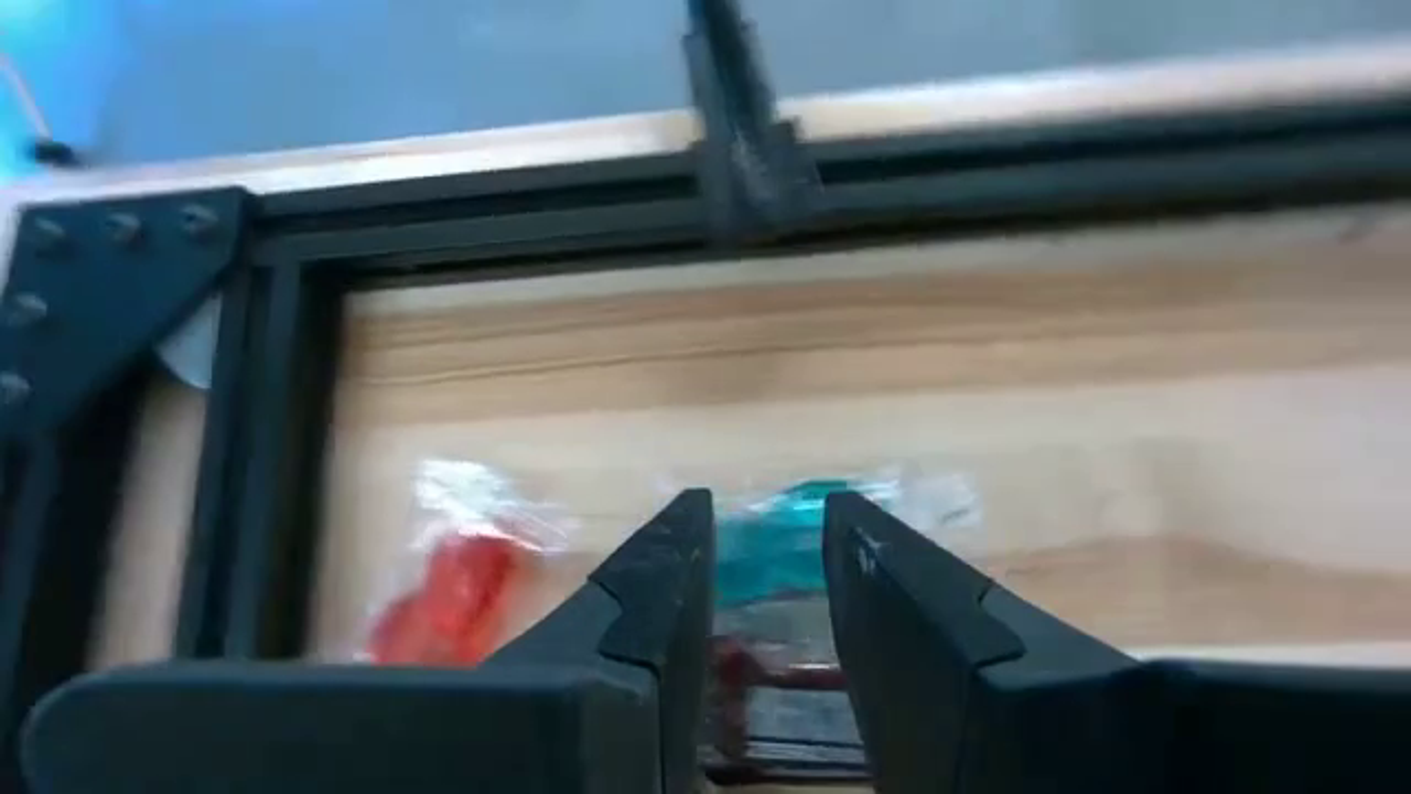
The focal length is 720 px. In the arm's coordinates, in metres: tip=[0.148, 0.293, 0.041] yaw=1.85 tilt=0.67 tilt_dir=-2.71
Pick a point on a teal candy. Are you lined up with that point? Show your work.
Teal candy: pixel (785, 541)
Going straight down, the gripper lands at: (784, 557)
Error right in the image ≈ 0.000 m
Error up in the image ≈ 0.004 m
Image right, in the arm's axes = (cos(yaw), sin(yaw)) = (cos(1.85), sin(1.85)) = (-0.276, 0.961)
Image up, in the arm's axes = (-sin(yaw), cos(yaw)) = (-0.961, -0.276)
Move = error right × image right + error up × image up = 0.000 × (-0.276, 0.961) + 0.004 × (-0.961, -0.276) = (-0.004, -0.001) m
Goal = tip + move = (0.148, 0.293) + (-0.004, -0.001) = (0.144, 0.292) m
Distance to move = √((-0.004)² + (-0.001)²) = 0.004 m
Lined up (within 0.02 m)? 0.004 < 0.02, so yes
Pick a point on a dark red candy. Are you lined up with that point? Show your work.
Dark red candy: pixel (768, 667)
Going straight down, the gripper lands at: (784, 557)
Error right in the image ≈ -0.004 m
Error up in the image ≈ -0.022 m
Image right, in the arm's axes = (cos(yaw), sin(yaw)) = (cos(1.85), sin(1.85)) = (-0.276, 0.961)
Image up, in the arm's axes = (-sin(yaw), cos(yaw)) = (-0.961, -0.276)
Move = error right × image right + error up × image up = -0.004 × (-0.276, 0.961) + (-0.022) × (-0.961, -0.276) = (0.022, 0.002) m
Goal = tip + move = (0.148, 0.293) + (0.022, 0.002) = (0.170, 0.295) m
Distance to move = √(0.022² + 0.002²) = 0.022 m
Lined up (within 0.02 m)? 0.022 ≥ 0.02, so no
